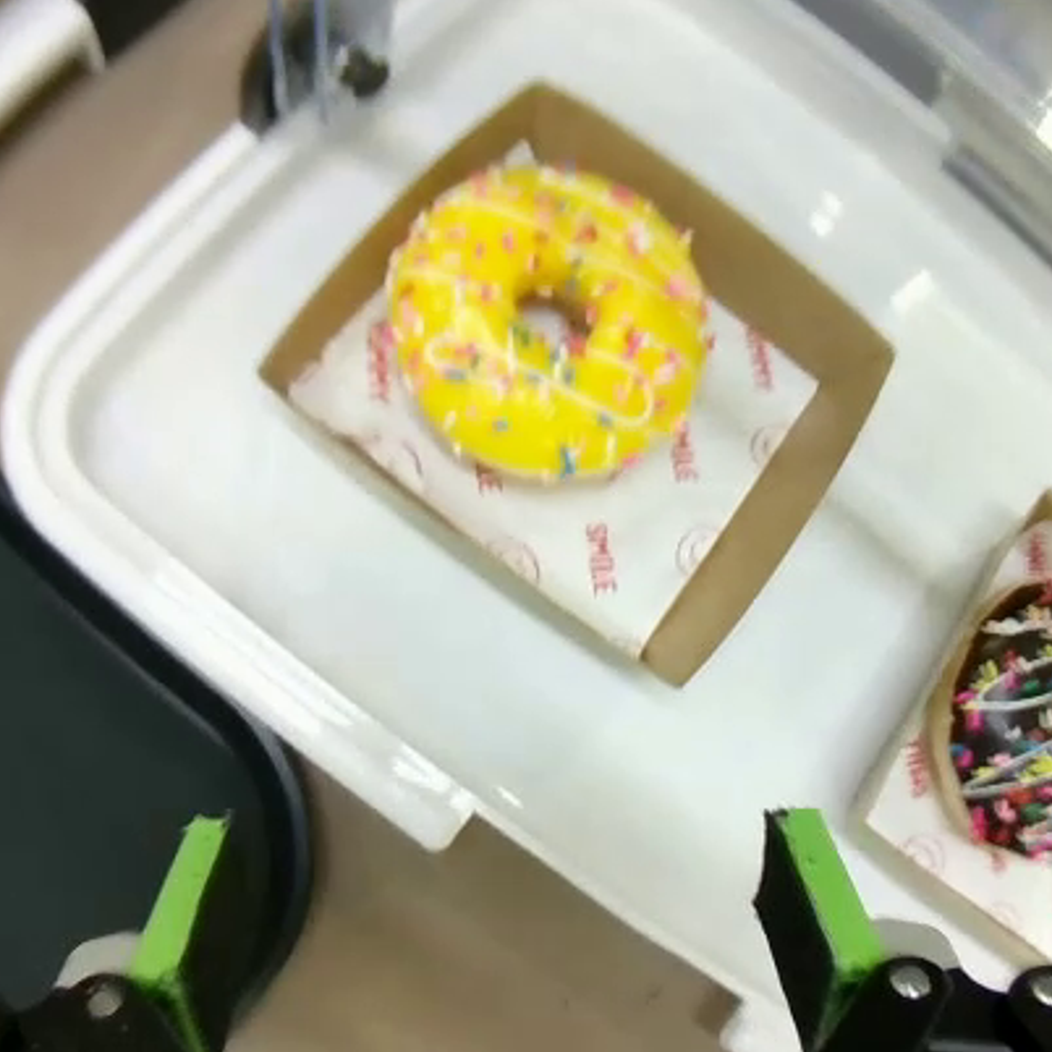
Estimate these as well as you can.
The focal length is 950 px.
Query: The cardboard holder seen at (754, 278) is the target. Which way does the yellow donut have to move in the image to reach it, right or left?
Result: right
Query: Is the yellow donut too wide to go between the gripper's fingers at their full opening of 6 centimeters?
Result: Yes.
